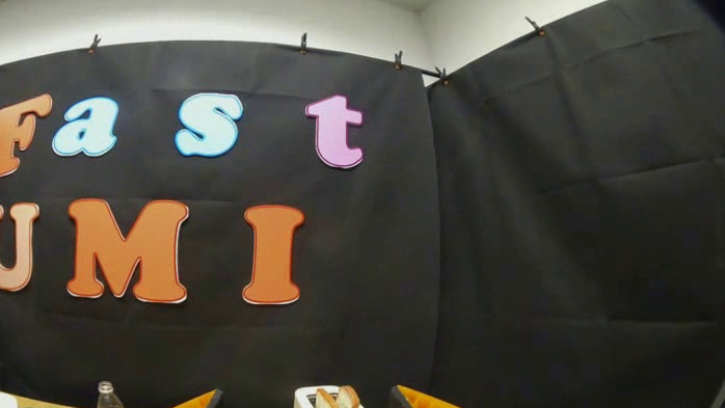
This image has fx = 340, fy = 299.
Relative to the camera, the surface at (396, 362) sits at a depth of 981 mm.
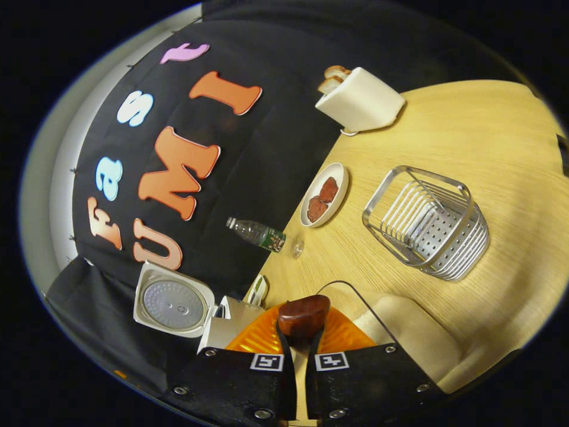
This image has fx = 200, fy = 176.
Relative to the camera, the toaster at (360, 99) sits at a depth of 303 mm.
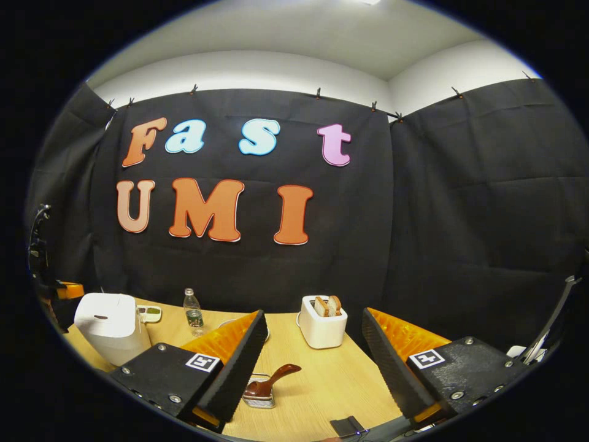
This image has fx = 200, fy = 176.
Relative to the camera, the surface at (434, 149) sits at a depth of 746 mm.
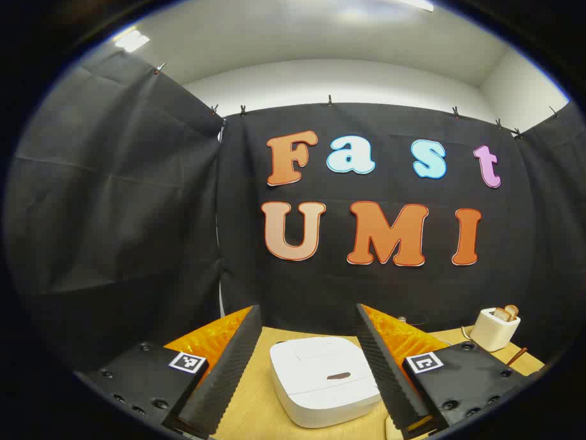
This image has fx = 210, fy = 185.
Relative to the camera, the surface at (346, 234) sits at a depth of 880 mm.
